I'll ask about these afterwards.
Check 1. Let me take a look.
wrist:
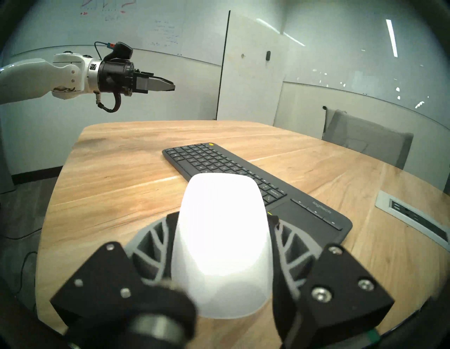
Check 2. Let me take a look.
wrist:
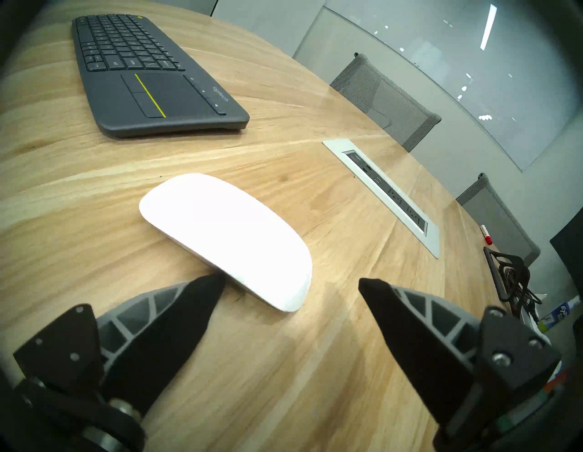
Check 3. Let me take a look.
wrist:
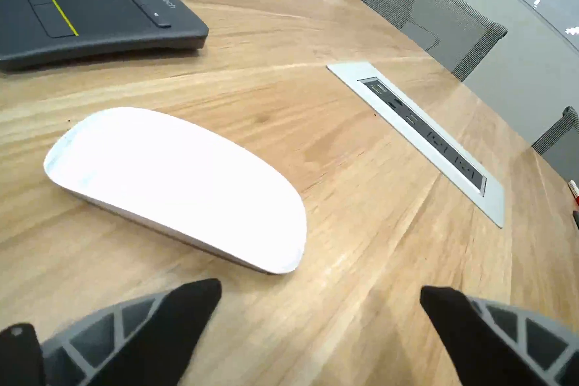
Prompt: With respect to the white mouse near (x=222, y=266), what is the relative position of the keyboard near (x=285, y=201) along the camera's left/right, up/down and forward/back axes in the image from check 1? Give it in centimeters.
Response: Right by 9 centimeters / up by 0 centimeters / forward by 16 centimeters

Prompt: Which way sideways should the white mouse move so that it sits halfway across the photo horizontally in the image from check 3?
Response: Right

